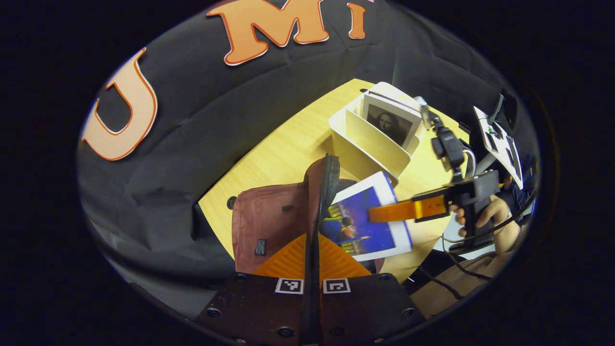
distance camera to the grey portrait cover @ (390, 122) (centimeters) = 35.4
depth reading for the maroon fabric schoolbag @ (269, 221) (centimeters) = 37.5
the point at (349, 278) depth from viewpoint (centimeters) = 6.6
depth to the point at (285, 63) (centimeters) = 35.5
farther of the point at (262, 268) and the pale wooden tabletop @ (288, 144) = pale wooden tabletop @ (288, 144)
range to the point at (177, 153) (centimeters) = 32.4
